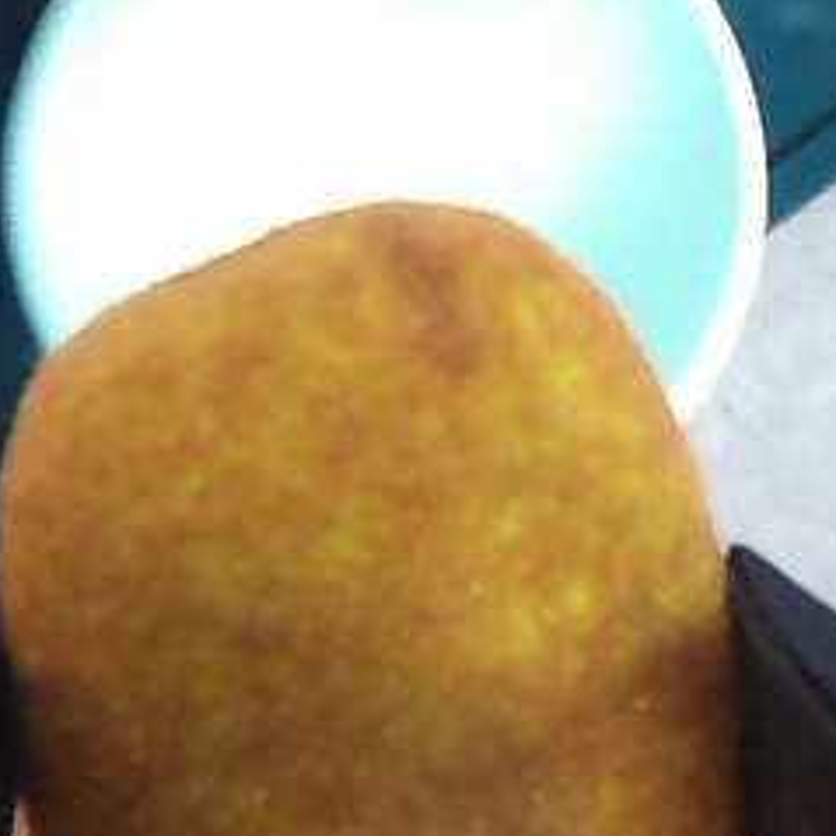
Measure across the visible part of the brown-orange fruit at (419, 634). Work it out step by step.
True size ≈ 4.9 cm
Opposite edges: (13, 656), (725, 618)
Size in the image = √((725 − 13)² + (656 − 618)²) = 713 px
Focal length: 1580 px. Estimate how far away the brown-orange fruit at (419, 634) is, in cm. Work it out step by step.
Distance from the camera = focal length × true size / size in the image = 1580 × 4.9 / 713 = 10.9 cm
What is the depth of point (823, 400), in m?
0.319
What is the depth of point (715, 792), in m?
0.105
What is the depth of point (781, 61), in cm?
31.3
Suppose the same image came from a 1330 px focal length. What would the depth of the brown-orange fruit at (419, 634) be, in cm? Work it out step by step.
Distance from the camera = focal length × true size / size in the image = 1330 × 4.9 / 713 = 9.1 cm
